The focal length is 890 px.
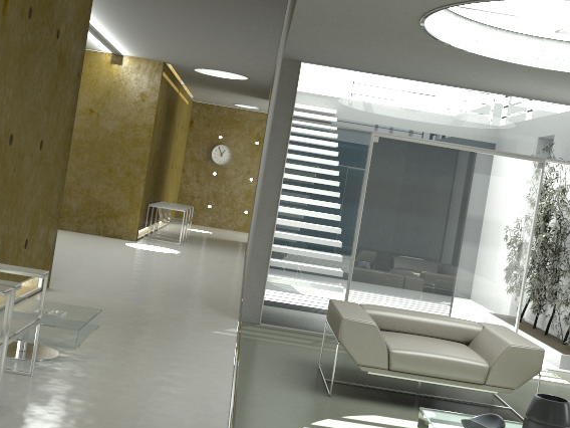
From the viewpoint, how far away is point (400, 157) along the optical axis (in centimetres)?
903

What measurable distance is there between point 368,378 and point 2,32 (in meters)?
3.87

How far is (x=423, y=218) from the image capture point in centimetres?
906

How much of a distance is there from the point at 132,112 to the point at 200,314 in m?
7.79

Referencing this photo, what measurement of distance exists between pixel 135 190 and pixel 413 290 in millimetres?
8155

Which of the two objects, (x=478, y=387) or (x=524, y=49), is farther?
(x=524, y=49)

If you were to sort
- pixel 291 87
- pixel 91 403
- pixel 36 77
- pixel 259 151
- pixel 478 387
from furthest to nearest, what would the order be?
pixel 259 151, pixel 291 87, pixel 36 77, pixel 478 387, pixel 91 403

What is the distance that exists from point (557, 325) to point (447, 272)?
9.07 ft

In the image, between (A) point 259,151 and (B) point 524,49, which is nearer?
(B) point 524,49

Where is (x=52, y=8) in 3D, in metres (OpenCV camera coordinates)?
(-1.99, -1.76, 7.55)

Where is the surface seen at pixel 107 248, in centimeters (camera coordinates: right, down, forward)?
(-282, 55, 1412)

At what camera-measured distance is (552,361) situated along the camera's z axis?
9550 millimetres

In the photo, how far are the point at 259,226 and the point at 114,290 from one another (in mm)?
1891

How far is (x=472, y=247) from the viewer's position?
29.8ft

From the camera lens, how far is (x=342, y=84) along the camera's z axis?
9020 millimetres

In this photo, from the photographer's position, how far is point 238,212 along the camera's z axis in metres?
24.1

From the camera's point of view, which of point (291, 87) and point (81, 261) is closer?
point (291, 87)

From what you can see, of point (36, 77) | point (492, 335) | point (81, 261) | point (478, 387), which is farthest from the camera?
point (81, 261)

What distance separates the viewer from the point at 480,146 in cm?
910

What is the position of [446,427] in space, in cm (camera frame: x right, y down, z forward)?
(93, 123, 517)

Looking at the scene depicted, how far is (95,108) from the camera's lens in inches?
630

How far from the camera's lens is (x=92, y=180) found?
16053 millimetres

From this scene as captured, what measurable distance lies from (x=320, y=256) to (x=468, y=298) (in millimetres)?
1560
